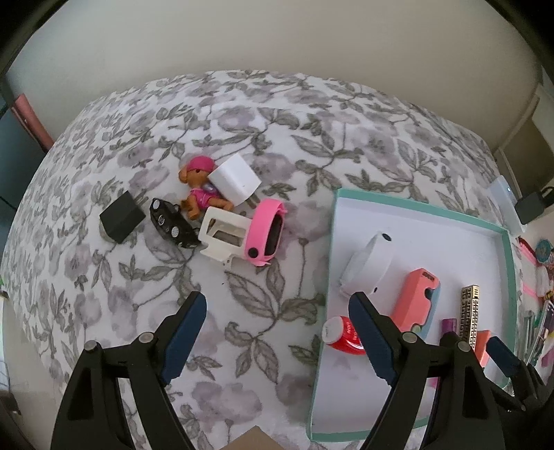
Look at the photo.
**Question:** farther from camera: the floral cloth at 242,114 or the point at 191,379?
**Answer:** The floral cloth at 242,114

